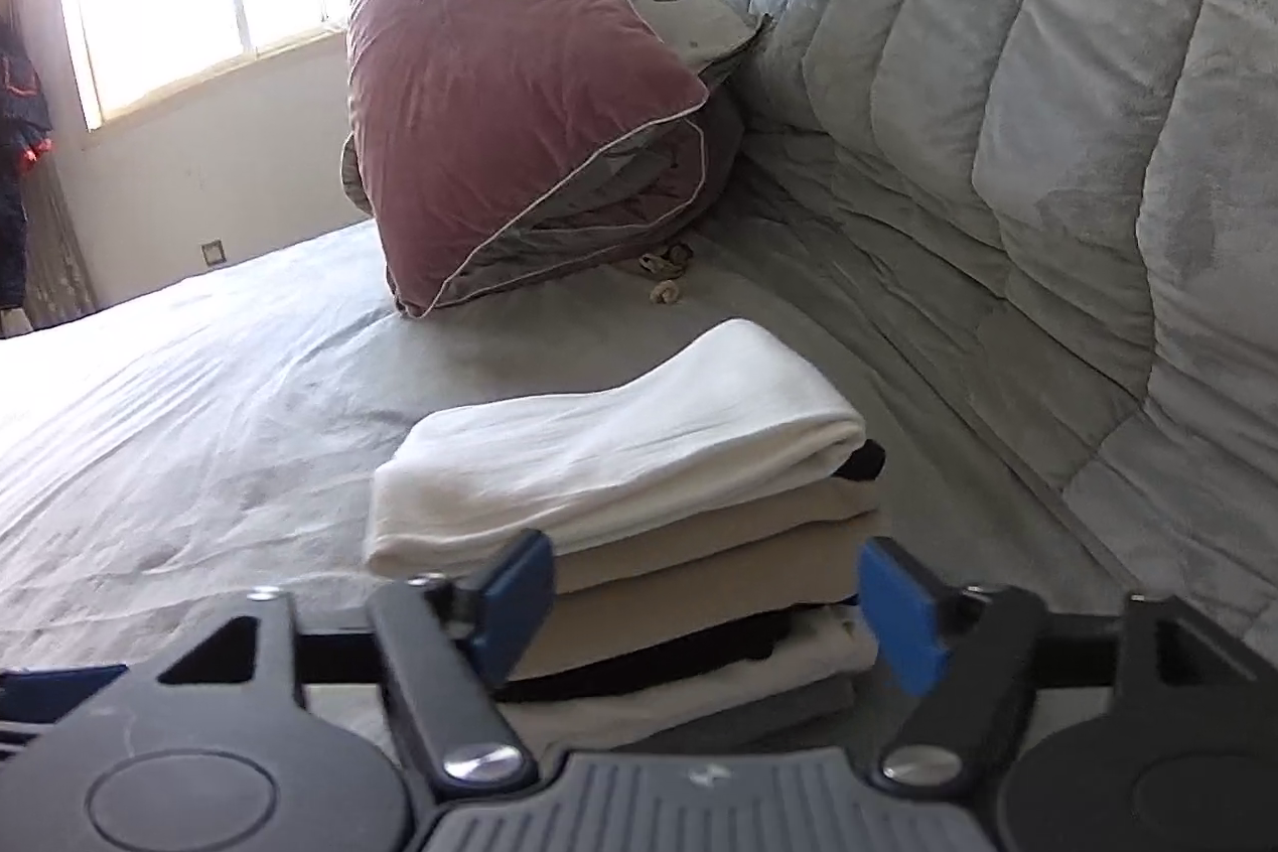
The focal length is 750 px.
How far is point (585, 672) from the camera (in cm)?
28.6
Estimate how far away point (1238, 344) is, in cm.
27.0
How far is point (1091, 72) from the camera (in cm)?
33.4
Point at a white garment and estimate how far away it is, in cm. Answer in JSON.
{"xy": [734, 422], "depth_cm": 27.0}
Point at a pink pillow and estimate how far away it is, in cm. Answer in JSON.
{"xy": [505, 63], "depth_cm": 65.1}
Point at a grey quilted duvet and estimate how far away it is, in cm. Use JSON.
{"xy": [1126, 77], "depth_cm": 31.2}
